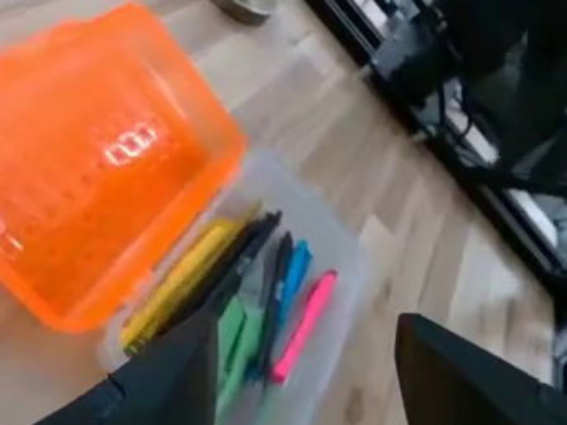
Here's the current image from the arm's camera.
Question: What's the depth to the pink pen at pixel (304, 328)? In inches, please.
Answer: It's roughly 14.7 in from the lens.

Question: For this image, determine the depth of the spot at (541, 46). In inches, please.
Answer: Its depth is about 9.8 in.

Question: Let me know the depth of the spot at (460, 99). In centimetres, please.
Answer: Maybe 75.0 cm.

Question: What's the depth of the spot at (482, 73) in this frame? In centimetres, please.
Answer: It's about 63.9 cm away.

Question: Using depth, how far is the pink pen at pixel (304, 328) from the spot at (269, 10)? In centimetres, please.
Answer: Close to 35.1 cm.

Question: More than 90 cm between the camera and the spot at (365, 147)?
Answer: no

